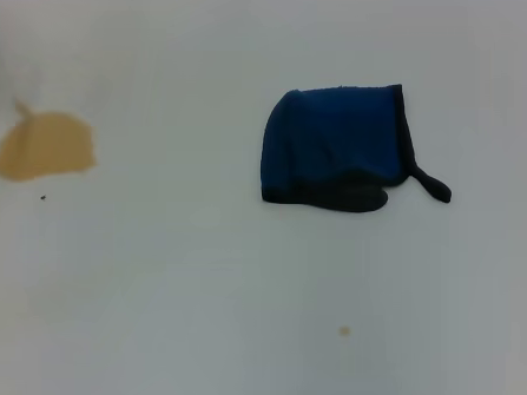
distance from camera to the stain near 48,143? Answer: 61.6 cm
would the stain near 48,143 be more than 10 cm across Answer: no
